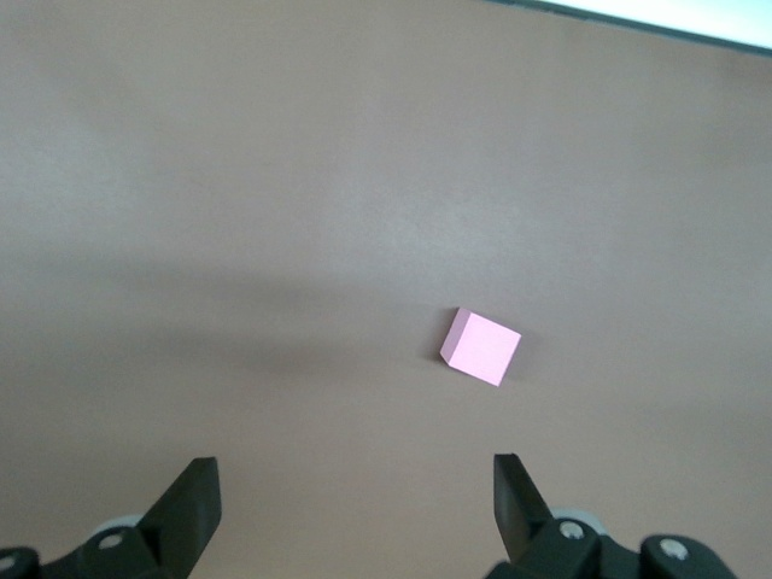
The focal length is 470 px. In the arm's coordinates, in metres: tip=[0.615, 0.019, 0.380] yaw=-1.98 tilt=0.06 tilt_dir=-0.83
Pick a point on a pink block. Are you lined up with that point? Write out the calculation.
Pink block: at (478, 349)
Going straight down, the gripper lands at: (368, 324)
Error right in the picture ≈ 0.115 m
Error up in the picture ≈ -0.022 m
Picture right, in the arm's axes = (cos(yaw), sin(yaw)) = (cos(-1.98), sin(-1.98)) = (-0.398, -0.917)
Picture up, in the arm's axes = (-sin(yaw), cos(yaw)) = (0.917, -0.398)
Move = error right * picture right + error up * picture up = 0.115 * (-0.398, -0.917) + (-0.022) * (0.917, -0.398) = (-0.066, -0.097) m
Goal = tip + move = (0.615, 0.019) + (-0.066, -0.097) = (0.549, -0.078) m
Distance to move = sqrt((-0.066)^2 + (-0.097)^2) = 0.117 m
Lined up (within 0.02 m)? 0.117 >= 0.02, so no
